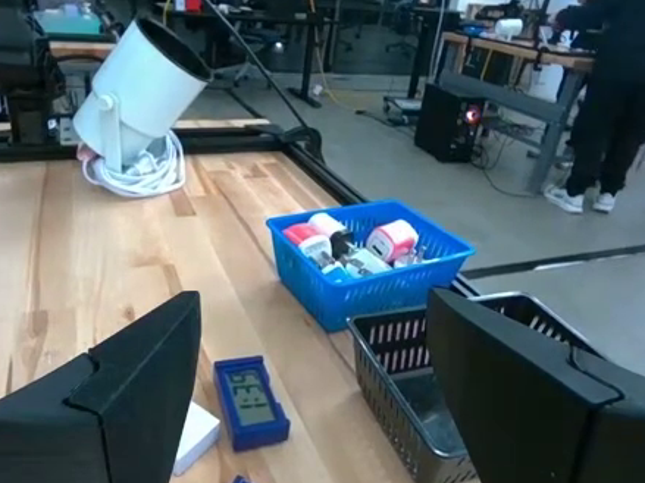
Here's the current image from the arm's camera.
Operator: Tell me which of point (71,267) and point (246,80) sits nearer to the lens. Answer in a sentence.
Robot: Of the two, point (71,267) and point (246,80), the one nearest the camera is point (71,267).
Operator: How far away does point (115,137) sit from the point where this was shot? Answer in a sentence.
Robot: The picture puts point (115,137) at a depth of 1.8ft.
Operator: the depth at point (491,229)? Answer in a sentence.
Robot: The distance from the camera to point (491,229) is 8.7ft.
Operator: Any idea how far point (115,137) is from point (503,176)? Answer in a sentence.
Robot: A straight line from point (115,137) to point (503,176) would be 10.8ft long.
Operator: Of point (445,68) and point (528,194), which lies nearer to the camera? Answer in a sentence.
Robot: Point (445,68) and point (528,194) differ in depth, and the closer of them is point (528,194).
